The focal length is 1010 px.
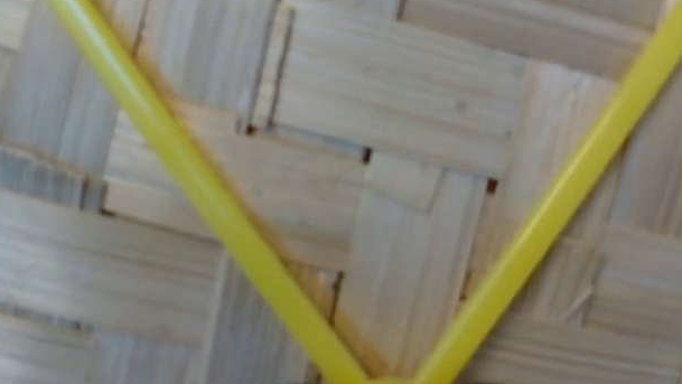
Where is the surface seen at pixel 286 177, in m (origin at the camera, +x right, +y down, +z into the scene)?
(-0.006, -0.002, 0.120)

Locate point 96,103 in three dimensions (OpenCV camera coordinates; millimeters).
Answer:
(-28, -10, 119)

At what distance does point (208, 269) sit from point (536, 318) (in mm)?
40

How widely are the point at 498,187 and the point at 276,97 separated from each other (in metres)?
0.03

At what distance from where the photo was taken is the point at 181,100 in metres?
0.12

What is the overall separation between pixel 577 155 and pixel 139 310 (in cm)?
5.6

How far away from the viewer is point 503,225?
0.12 metres

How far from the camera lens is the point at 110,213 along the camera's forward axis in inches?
4.77

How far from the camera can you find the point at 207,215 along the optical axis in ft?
0.39

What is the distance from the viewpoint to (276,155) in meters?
0.12

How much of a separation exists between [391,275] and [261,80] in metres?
0.03

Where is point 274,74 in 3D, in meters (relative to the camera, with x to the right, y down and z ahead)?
(-0.008, -0.014, 0.119)

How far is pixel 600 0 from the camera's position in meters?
0.12

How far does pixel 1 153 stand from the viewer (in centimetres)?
11.9

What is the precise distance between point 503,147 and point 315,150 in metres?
0.02

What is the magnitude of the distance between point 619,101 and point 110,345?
6.7cm

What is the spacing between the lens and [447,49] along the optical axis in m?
0.12

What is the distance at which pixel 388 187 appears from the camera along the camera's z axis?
0.12 metres
